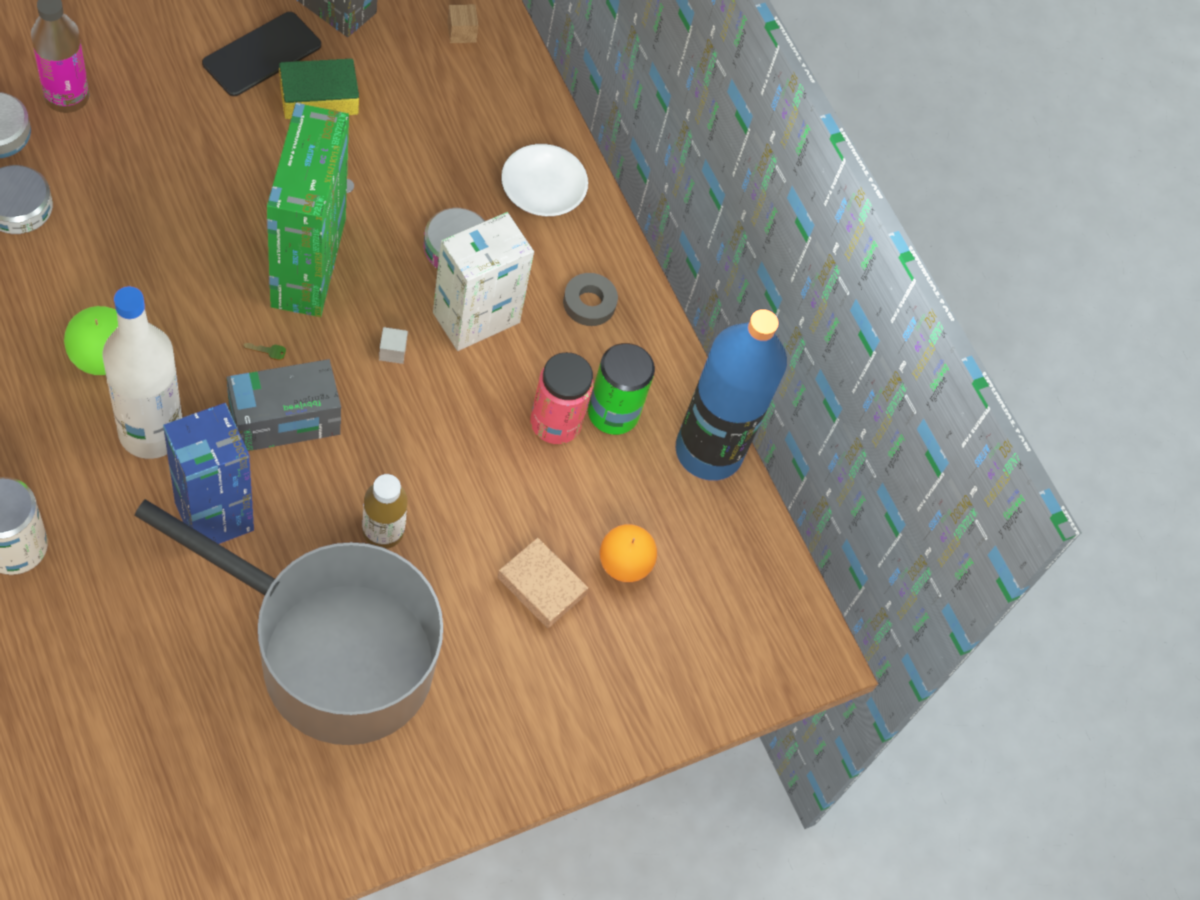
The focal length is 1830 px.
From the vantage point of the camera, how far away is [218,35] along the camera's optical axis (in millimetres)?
2462

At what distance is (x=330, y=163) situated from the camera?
2124 millimetres

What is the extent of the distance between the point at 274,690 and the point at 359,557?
6.95 inches

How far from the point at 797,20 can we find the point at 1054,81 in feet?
1.73

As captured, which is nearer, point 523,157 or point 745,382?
point 745,382

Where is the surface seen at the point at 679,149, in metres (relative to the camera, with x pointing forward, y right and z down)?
(2.483, 0.108, -0.408)

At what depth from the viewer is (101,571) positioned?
2098mm

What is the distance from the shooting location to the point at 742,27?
86.31 inches

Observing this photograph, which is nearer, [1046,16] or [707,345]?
[707,345]

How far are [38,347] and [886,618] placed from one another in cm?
110.9

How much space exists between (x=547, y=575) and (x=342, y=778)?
334mm

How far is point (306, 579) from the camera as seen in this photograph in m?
2.07

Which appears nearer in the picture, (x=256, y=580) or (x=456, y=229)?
(x=256, y=580)

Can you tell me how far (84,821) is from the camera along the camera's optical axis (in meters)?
1.97

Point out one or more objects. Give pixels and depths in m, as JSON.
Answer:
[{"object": "jar", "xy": [562, 398], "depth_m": 2.150}, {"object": "box", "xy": [285, 404], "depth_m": 2.145}]

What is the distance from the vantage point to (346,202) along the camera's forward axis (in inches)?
93.34

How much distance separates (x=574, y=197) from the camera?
7.911ft

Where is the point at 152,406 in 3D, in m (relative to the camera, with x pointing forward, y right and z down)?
(2.060, -0.505, -0.049)
